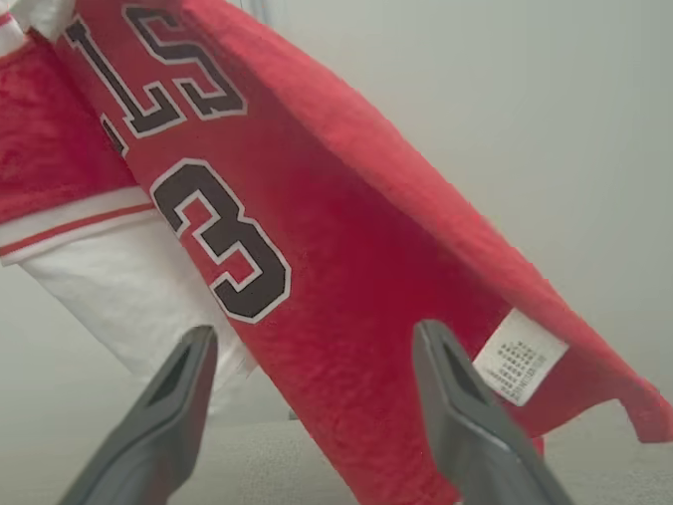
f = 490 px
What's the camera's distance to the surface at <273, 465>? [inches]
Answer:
16.8in
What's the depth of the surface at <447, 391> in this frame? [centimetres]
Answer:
8.7cm
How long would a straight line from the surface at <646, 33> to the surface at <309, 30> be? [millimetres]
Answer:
417mm
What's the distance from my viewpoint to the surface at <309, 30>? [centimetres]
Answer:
63.1cm
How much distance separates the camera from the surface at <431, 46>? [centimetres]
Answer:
63.6cm
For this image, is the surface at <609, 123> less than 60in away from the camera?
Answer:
yes
